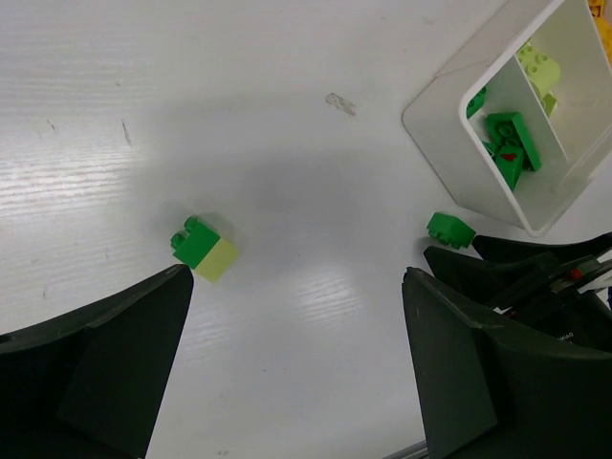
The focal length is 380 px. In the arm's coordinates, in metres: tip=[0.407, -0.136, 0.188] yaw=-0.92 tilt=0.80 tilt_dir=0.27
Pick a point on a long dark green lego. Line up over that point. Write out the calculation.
Long dark green lego: at (192, 244)
Spot straight below the gripper: (223, 223)
Error right in the image: about -0.027 m
Error up in the image: about -0.011 m
Image right, in the arm's axes = (cos(yaw), sin(yaw)) = (cos(-0.92), sin(-0.92)) = (0.606, -0.796)
Image up, in the arm's axes = (-sin(yaw), cos(yaw)) = (0.796, 0.606)
Move = error right * image right + error up * image up = -0.027 * (0.606, -0.796) + (-0.011) * (0.796, 0.606) = (-0.025, 0.015) m
Target = tip + move = (0.407, -0.136) + (-0.025, 0.015) = (0.382, -0.121) m
Length of the move = sqrt((-0.025)^2 + 0.015^2) = 0.029 m
Lined up already (within 0.02 m)? 0.029 >= 0.02, so no
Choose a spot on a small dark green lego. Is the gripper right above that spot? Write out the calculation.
Small dark green lego: at (447, 229)
Spot straight below the gripper: (223, 223)
Error right in the image: about 0.206 m
Error up in the image: about -0.010 m
Image right, in the arm's axes = (cos(yaw), sin(yaw)) = (cos(-0.92), sin(-0.92)) = (0.606, -0.796)
Image up, in the arm's axes = (-sin(yaw), cos(yaw)) = (0.796, 0.606)
Move = error right * image right + error up * image up = 0.206 * (0.606, -0.796) + (-0.010) * (0.796, 0.606) = (0.117, -0.170) m
Target = tip + move = (0.407, -0.136) + (0.117, -0.170) = (0.524, -0.306) m
Length of the move = sqrt(0.117^2 + (-0.170)^2) = 0.206 m
Lined up (within 0.02 m)? 0.206 >= 0.02, so no
